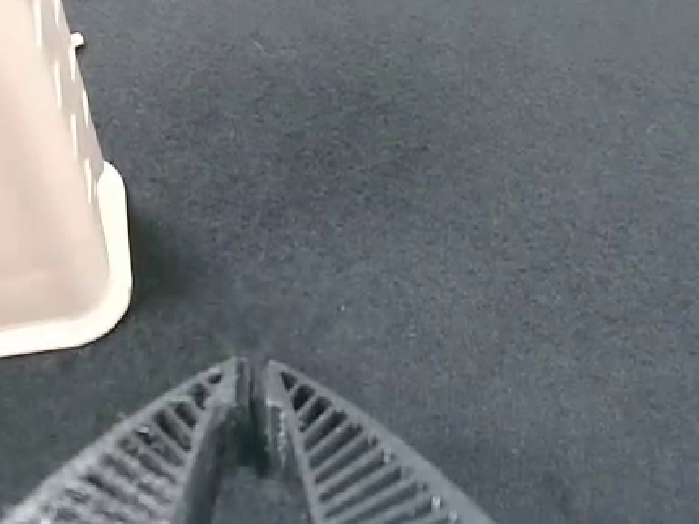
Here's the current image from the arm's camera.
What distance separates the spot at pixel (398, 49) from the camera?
Seen from the camera, the spot at pixel (398, 49) lies at a depth of 28.0 cm.

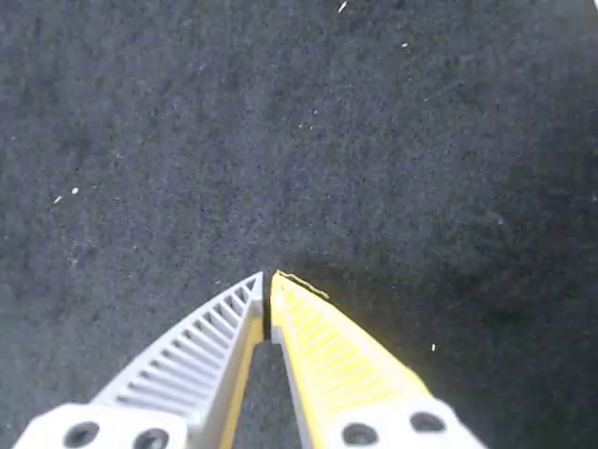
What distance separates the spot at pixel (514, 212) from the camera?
Seen from the camera, the spot at pixel (514, 212) lies at a depth of 13.0 cm.

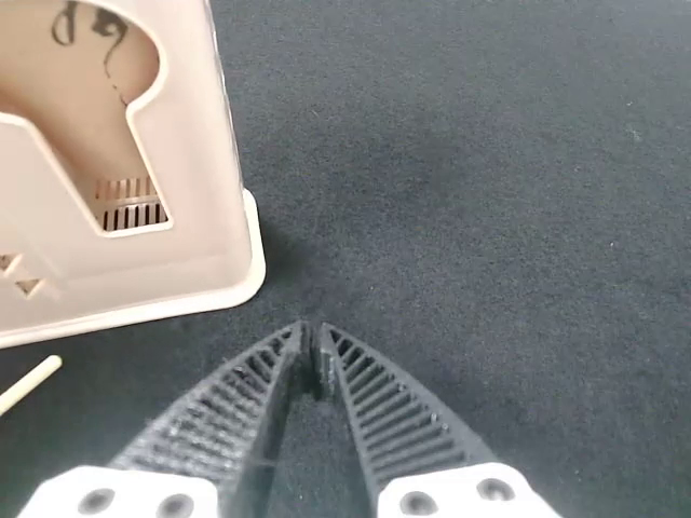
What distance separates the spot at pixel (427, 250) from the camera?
Seen from the camera, the spot at pixel (427, 250) lies at a depth of 22.6 cm.

